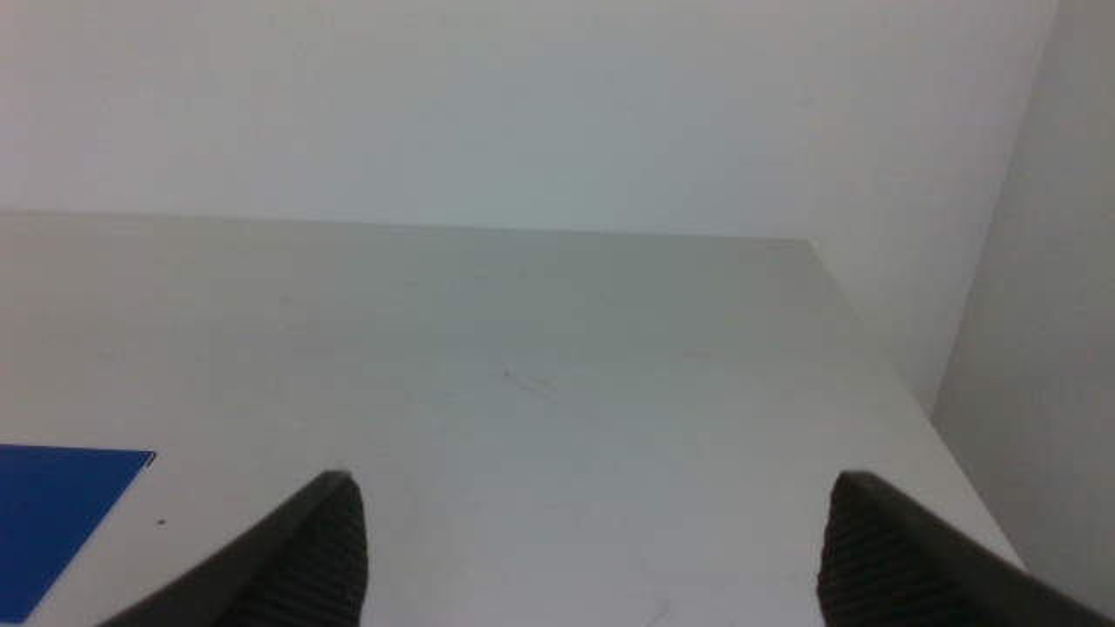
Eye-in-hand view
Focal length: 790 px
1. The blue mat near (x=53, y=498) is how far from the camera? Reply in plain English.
34.0 cm, roughly.
